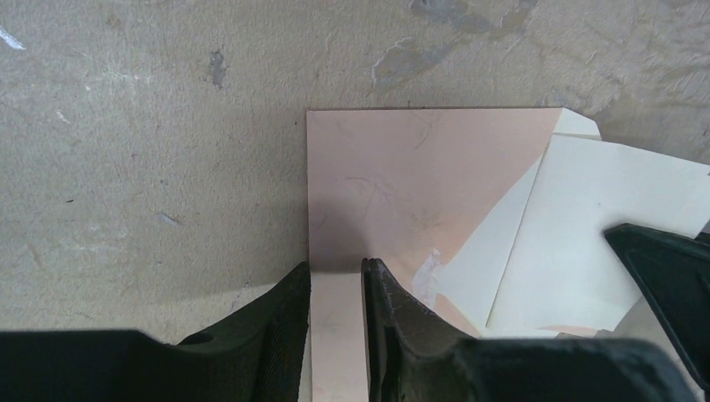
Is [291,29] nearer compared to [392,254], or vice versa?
[291,29]

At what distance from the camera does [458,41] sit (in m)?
0.13

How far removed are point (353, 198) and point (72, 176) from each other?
9.4cm

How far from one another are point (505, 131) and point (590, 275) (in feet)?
0.34

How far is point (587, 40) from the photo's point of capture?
148mm

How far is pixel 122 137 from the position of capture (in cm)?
11.4

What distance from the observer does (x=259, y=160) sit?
0.423ft

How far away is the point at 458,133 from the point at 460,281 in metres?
0.07

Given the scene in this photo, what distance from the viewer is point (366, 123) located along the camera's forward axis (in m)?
0.14

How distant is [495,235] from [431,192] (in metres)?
0.04

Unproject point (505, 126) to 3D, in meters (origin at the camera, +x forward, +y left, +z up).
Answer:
(0.151, -0.064, 0.032)

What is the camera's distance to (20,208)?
0.373ft

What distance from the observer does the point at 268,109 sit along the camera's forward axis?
0.404ft

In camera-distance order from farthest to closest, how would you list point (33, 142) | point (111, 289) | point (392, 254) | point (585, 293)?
1. point (585, 293)
2. point (392, 254)
3. point (111, 289)
4. point (33, 142)

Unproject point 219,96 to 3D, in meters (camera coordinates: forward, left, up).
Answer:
(0.117, 0.044, 0.034)

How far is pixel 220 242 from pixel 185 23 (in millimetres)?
74

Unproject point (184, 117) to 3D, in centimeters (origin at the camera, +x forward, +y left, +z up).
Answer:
(11.7, 5.5, 2.7)

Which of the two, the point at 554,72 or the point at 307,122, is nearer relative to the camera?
the point at 307,122

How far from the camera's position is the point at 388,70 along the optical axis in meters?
0.13

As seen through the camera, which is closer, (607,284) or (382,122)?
(382,122)

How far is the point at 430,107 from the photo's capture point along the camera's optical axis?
0.457ft

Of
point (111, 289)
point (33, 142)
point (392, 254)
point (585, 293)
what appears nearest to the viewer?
point (33, 142)
